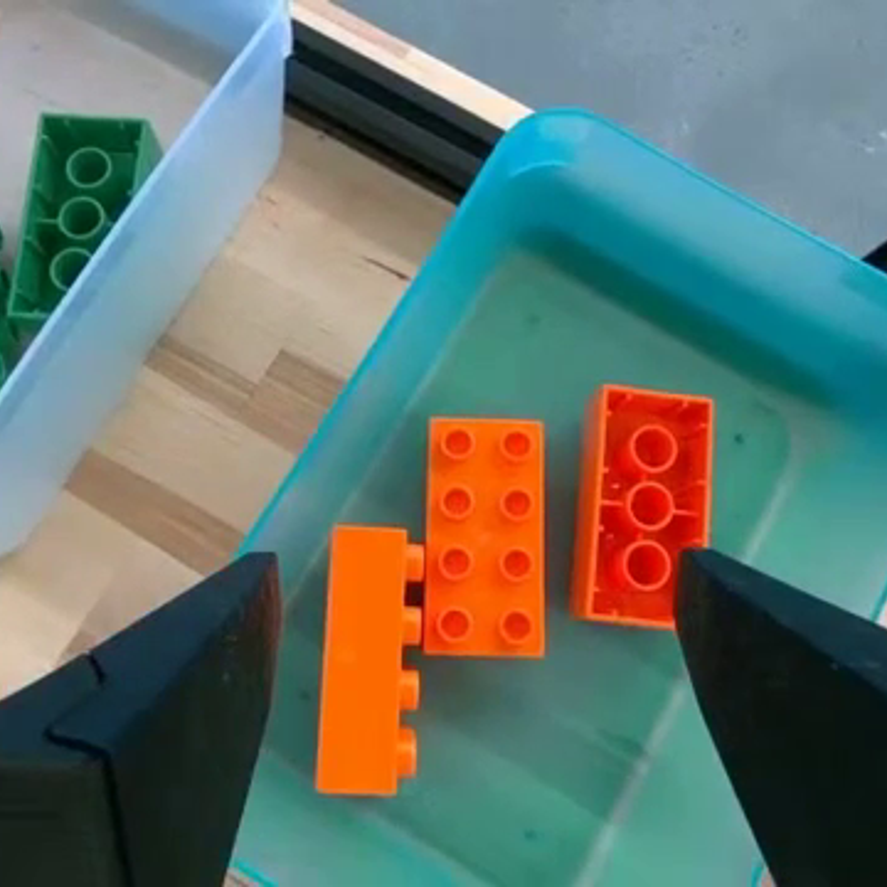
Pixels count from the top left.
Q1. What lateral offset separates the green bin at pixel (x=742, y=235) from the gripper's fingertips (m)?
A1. 0.073 right

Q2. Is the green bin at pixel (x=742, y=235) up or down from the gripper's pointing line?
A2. up

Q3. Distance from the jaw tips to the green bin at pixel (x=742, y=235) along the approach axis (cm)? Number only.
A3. 11.1

